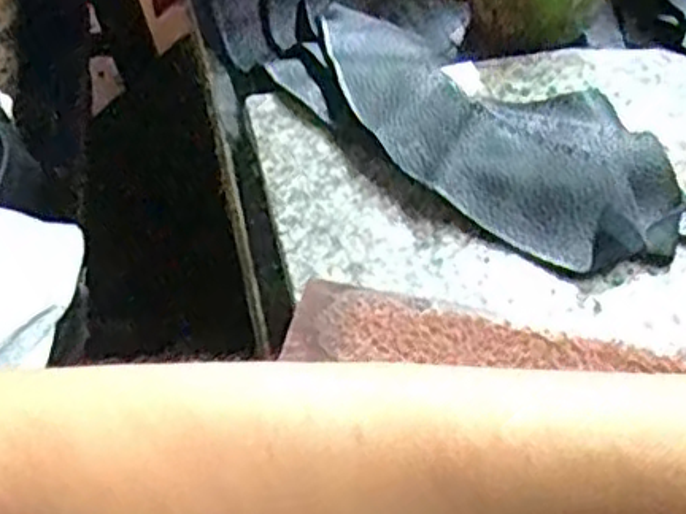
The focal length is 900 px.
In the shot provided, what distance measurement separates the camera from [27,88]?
1.11m

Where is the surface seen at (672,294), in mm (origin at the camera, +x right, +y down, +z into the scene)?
(134, 15, 380)

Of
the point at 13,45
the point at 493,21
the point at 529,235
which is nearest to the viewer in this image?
the point at 529,235

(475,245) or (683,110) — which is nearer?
(475,245)

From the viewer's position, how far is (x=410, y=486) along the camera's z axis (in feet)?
0.77

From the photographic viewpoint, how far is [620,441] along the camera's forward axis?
24.3cm

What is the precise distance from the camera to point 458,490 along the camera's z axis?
0.24m

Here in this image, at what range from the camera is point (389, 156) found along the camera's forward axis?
0.41 meters

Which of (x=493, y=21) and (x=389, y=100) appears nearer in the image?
(x=389, y=100)

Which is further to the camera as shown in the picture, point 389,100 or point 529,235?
point 389,100

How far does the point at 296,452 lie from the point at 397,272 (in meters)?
0.17

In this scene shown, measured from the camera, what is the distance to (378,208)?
412mm

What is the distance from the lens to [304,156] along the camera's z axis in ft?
1.43

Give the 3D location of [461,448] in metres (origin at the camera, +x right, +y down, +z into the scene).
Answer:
(0.031, 0.050, 0.239)

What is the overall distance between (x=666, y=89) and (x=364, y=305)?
0.731ft

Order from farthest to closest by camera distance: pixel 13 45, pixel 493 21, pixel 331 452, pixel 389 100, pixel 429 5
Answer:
1. pixel 13 45
2. pixel 429 5
3. pixel 493 21
4. pixel 389 100
5. pixel 331 452

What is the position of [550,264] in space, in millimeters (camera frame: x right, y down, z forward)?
(87, 3, 387)

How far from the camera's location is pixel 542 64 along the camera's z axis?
0.48m

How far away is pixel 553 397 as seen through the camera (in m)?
0.26

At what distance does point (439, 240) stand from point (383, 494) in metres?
0.18

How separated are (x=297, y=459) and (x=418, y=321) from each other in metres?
0.12

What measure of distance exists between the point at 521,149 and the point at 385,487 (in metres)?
0.21

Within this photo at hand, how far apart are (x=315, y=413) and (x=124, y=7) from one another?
1.07 metres
